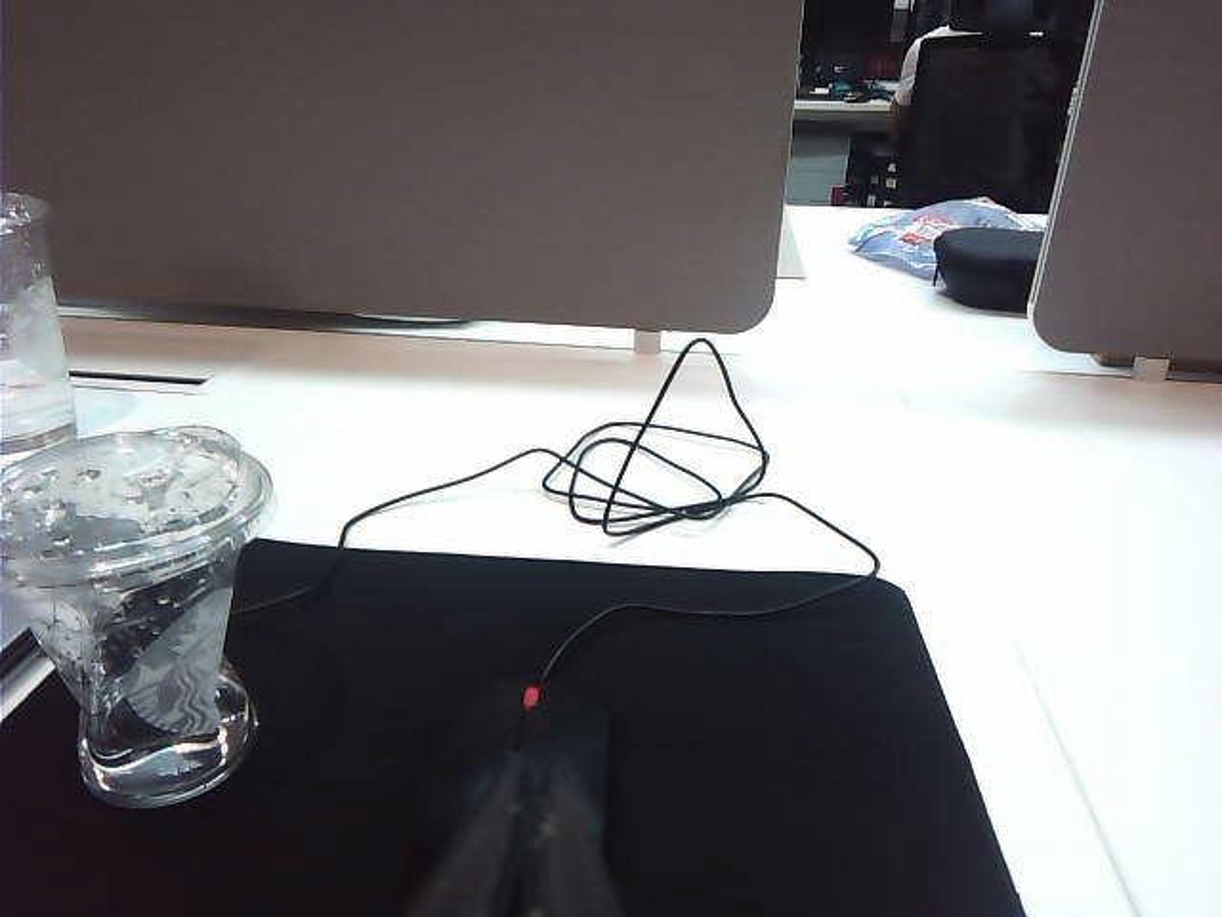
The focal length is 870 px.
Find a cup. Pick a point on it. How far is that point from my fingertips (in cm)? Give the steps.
Where the fingertips would meet: at (540, 794), depth ~ 9.6 cm
Cup: at (125, 526), depth ~ 26.2 cm
Forward = object depth - fingertip depth = 26.2 - 9.6 = 16.6 cm
Right of the fingertips ~ -14.0 cm
Down from the fingertips ~ -1.6 cm
Distance = sqrt(forward**2 + right**2 + down**2) = sqrt(16.6**2 + (-14.0)**2 + (-1.6)**2) = 21.8 cm
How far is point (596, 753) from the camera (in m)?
0.289
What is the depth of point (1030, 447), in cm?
57.5
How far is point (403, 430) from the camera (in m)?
0.583
